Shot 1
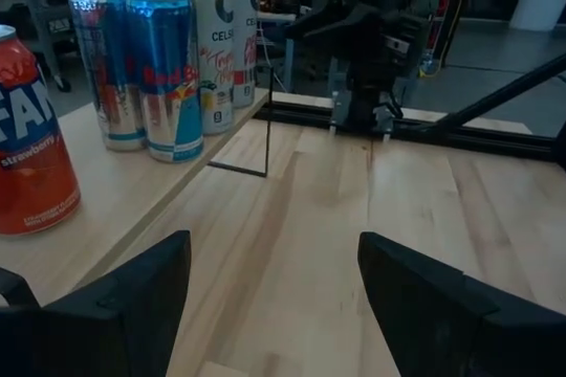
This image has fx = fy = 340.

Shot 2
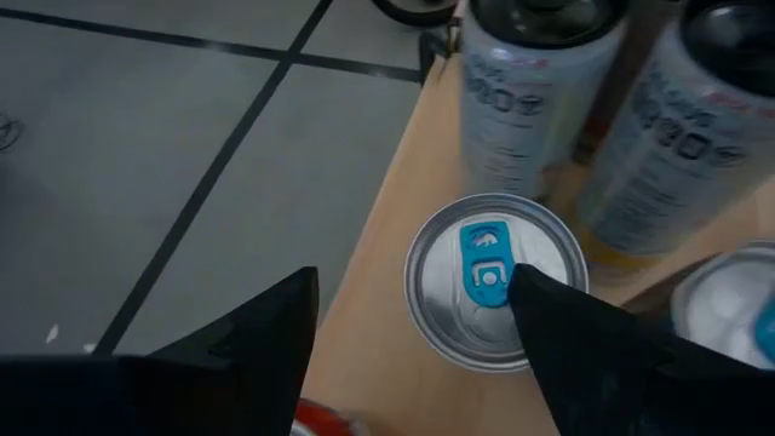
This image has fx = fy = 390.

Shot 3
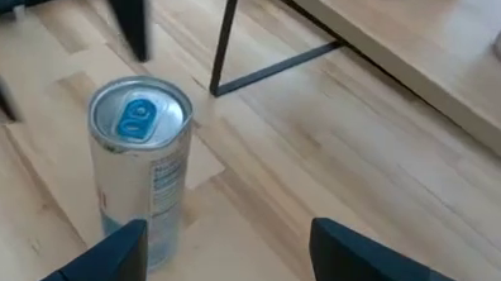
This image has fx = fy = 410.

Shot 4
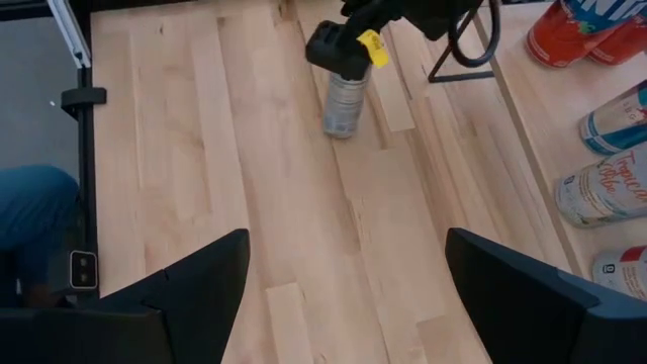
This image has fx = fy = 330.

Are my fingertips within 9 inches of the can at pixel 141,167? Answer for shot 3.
yes
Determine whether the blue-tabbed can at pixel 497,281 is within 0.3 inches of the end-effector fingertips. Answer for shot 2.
no
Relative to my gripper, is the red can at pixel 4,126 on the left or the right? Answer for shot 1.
left
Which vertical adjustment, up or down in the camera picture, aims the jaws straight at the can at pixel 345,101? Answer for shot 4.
up
